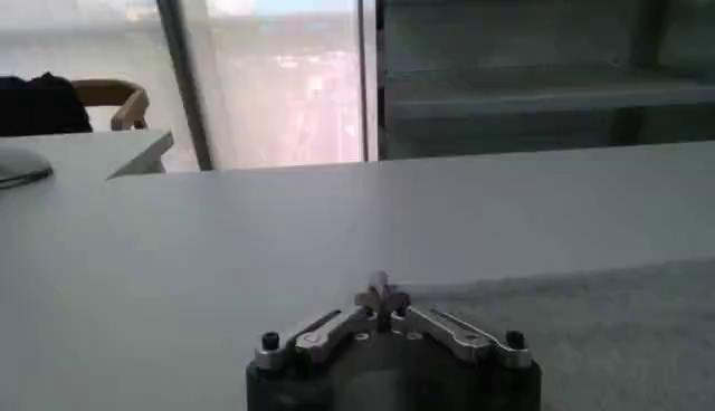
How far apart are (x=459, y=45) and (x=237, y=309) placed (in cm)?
122.0

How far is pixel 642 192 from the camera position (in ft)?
1.089

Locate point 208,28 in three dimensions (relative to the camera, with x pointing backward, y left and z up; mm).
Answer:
(-1366, 561, 677)

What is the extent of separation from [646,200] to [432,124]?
1.018m

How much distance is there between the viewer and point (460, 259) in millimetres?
257

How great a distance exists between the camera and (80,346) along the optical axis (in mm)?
206

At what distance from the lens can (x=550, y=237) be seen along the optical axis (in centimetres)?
27.7

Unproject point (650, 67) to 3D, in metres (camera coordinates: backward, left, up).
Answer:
(-1.182, -0.945, 0.461)

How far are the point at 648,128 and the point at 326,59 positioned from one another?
1.174m

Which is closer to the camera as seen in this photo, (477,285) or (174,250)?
(477,285)

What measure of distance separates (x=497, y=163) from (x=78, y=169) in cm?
50.2

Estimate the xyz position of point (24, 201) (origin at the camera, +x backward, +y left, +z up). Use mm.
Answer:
(-376, 344, 9)

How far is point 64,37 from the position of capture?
1.378 m

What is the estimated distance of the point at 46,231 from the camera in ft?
1.050

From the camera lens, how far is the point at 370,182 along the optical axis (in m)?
0.377

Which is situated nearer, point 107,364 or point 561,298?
point 107,364

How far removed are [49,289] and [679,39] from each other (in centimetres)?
157.0

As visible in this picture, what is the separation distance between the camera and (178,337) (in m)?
0.208

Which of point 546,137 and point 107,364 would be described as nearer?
point 107,364

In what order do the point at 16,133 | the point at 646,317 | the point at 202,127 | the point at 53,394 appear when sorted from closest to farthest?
the point at 53,394 < the point at 646,317 < the point at 16,133 < the point at 202,127

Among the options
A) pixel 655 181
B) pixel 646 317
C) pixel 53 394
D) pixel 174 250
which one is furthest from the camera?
pixel 655 181

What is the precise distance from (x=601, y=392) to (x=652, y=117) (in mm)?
1448

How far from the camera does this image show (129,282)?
0.255 meters
